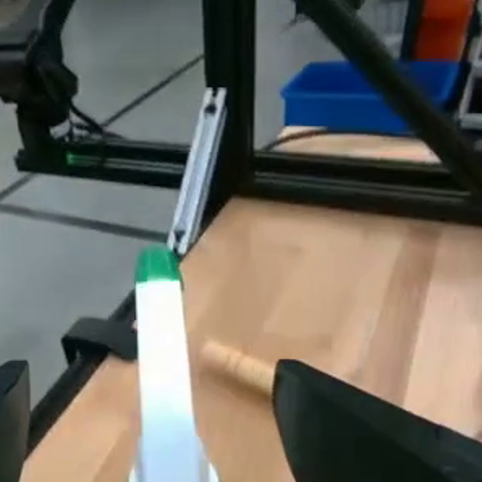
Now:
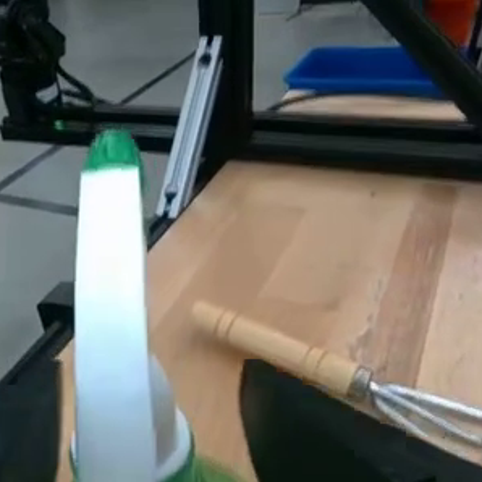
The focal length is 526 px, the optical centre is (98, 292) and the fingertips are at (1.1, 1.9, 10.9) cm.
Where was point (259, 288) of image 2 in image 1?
[262, 326]
